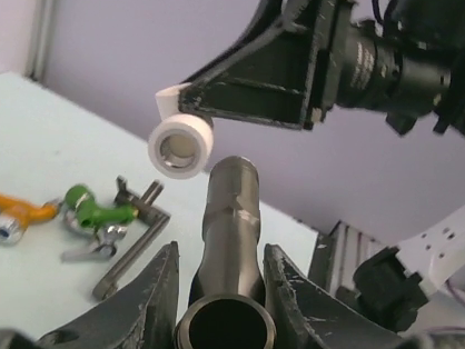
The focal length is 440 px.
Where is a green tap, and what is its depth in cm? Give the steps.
Pixel: (91, 216)
Endpoints: (65, 198), (124, 224)
Apparent span = √((124 − 65)² + (224 − 198)²) = 64 px
Actual span ≈ 8.9 cm
Depth = focal length × actual span ÷ apparent span = 440 × 8.9 ÷ 64 = 61.2 cm
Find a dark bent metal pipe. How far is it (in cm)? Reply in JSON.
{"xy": [225, 335], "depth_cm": 10.5}
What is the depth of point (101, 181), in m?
0.709
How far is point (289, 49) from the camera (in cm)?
27.7
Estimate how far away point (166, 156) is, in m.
0.269
